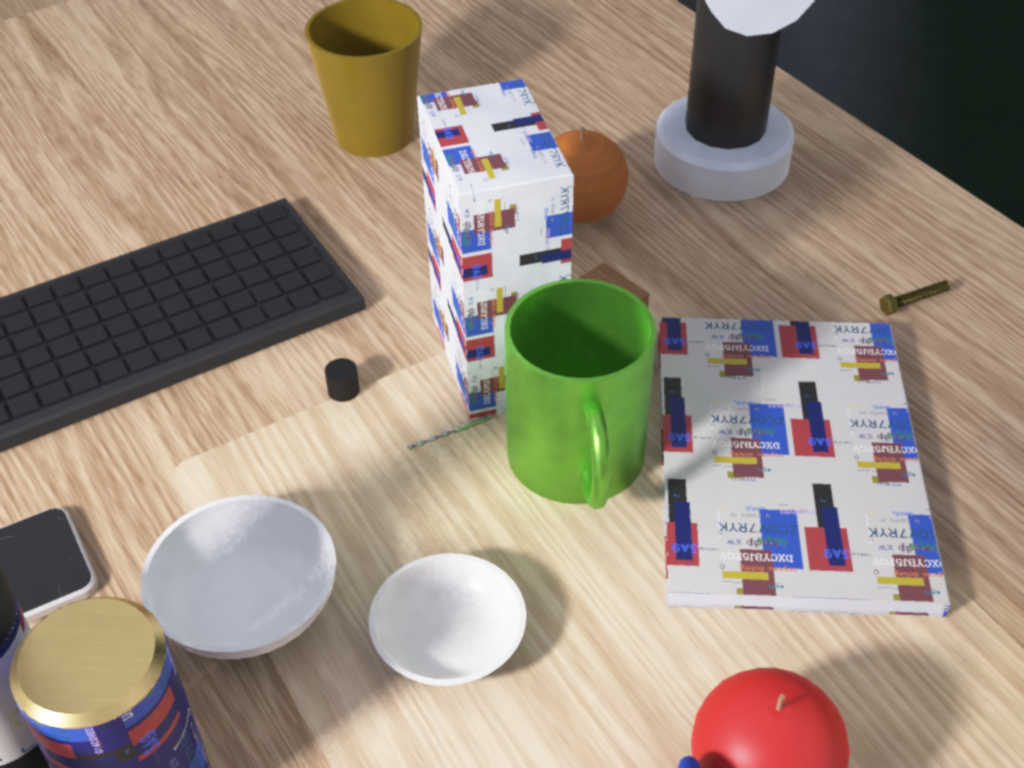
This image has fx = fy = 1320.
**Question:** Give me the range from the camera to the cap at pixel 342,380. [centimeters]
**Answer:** Approximately 82.6 cm.

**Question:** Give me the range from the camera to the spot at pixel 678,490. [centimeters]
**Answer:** Approximately 76.7 cm.

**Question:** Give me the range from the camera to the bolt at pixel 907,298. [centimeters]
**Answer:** Approximately 89.1 cm.

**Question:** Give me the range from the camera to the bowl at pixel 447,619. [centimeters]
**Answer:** Approximately 71.8 cm.

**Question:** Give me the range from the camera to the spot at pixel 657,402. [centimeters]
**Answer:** Approximately 83.7 cm.

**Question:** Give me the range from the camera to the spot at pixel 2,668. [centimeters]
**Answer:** Approximately 58.5 cm.

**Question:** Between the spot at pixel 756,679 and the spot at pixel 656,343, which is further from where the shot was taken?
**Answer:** The spot at pixel 656,343.

